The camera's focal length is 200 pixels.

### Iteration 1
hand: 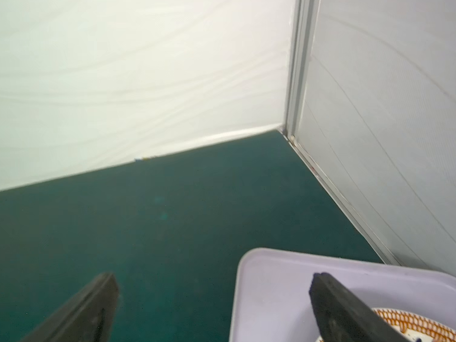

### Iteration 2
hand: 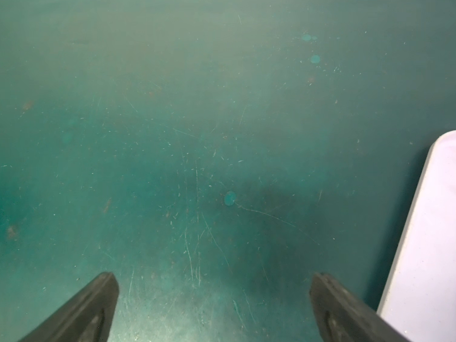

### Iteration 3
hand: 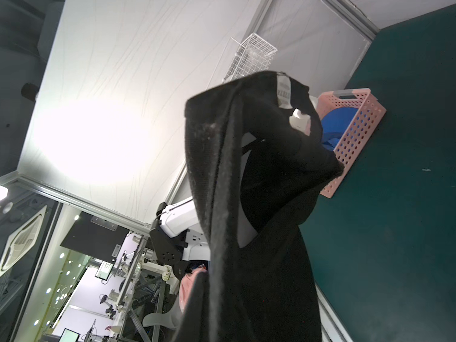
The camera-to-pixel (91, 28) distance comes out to 23.0 inches.
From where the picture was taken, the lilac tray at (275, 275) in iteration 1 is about 11.2 inches away.
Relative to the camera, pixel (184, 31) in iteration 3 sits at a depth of 25.0 inches.
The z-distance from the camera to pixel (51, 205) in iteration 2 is 8.9 inches.
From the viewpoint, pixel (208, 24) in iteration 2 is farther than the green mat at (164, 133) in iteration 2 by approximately 3.5 inches.
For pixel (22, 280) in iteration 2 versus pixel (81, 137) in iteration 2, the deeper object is pixel (81, 137) in iteration 2.
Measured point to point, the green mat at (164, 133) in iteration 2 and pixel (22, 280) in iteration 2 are 8.3 inches apart.
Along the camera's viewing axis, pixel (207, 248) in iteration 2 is 8.0 inches out.
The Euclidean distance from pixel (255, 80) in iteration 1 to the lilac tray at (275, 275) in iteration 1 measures 14.6 inches.
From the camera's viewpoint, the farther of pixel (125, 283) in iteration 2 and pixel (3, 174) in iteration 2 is pixel (3, 174) in iteration 2.
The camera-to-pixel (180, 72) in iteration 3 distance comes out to 26.1 inches.
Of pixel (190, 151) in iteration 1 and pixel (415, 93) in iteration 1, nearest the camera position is pixel (415, 93) in iteration 1.
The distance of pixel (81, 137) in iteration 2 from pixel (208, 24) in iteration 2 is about 10.7 inches.
